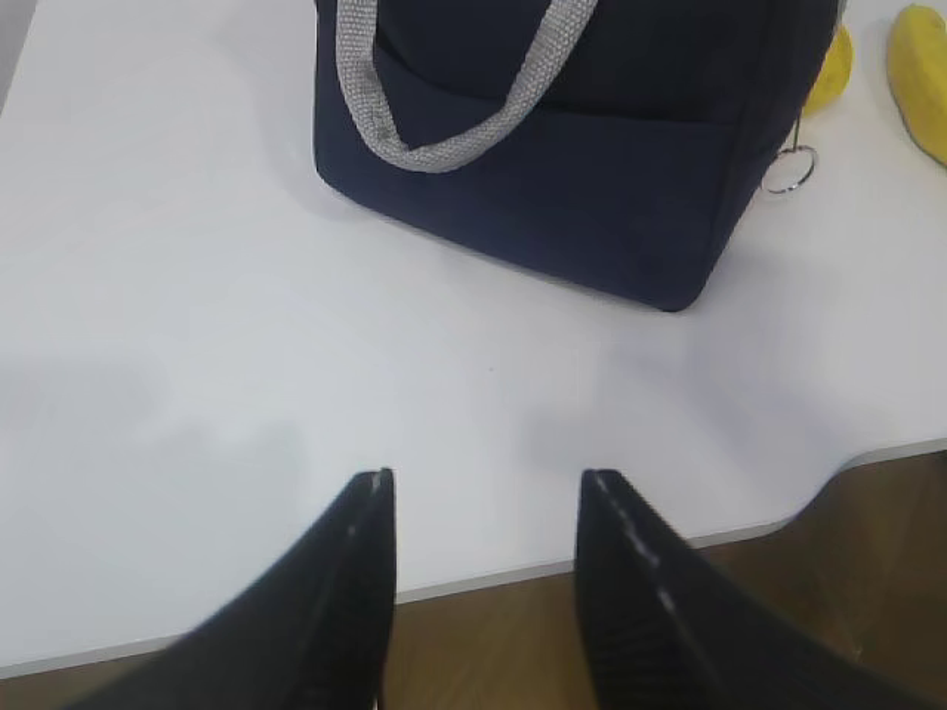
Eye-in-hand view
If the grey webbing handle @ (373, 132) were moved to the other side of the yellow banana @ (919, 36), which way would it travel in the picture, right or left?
right
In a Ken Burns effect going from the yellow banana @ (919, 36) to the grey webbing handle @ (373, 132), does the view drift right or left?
left
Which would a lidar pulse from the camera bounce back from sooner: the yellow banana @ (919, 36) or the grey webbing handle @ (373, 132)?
the grey webbing handle
